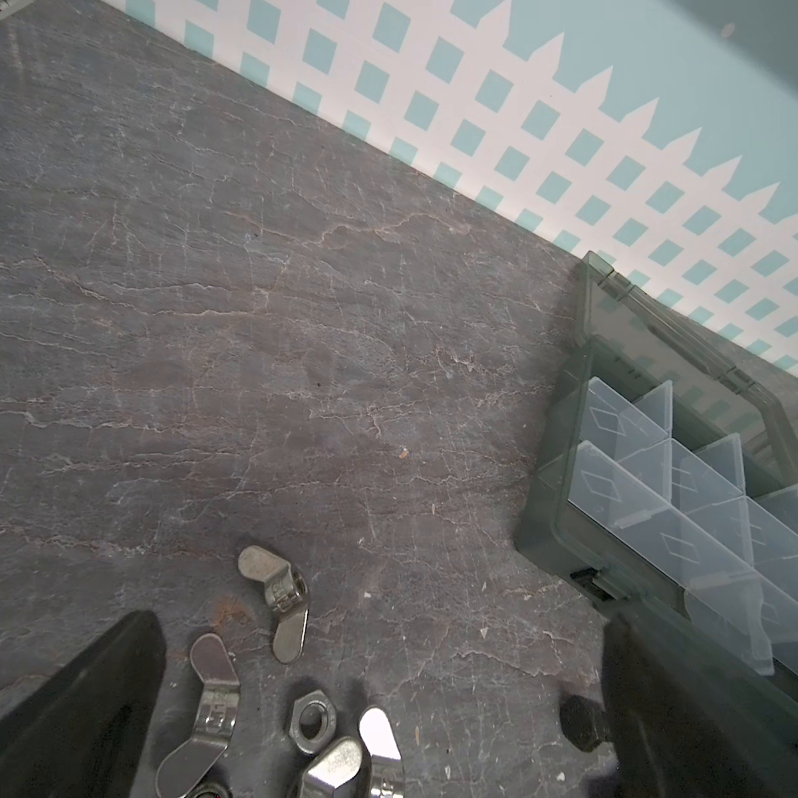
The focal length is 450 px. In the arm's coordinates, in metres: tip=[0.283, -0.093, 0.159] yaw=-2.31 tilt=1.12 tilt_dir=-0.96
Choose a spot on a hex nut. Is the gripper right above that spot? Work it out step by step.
Hex nut: at (313, 719)
Going straight down, the gripper lands at: (241, 686)
Gap right in the picture ≈ 0.036 m
Gap up in the picture ≈ -0.012 m
Picture right, in the arm's axes = (cos(yaw), sin(yaw)) = (cos(-2.31), sin(-2.31)) = (-0.674, -0.739)
Picture up, in the arm's axes = (-sin(yaw), cos(yaw)) = (0.739, -0.674)
Move = gap right × picture right + gap up × picture up = 0.036 × (-0.674, -0.739) + (-0.012) × (0.739, -0.674) = (-0.033, -0.019) m
Goal = tip + move = (0.283, -0.093) + (-0.033, -0.019) = (0.250, -0.112) m
Length of the move = √((-0.033)² + (-0.019)²) = 0.038 m
Lined up (within 0.02 m)? 0.038 ≥ 0.02, so no
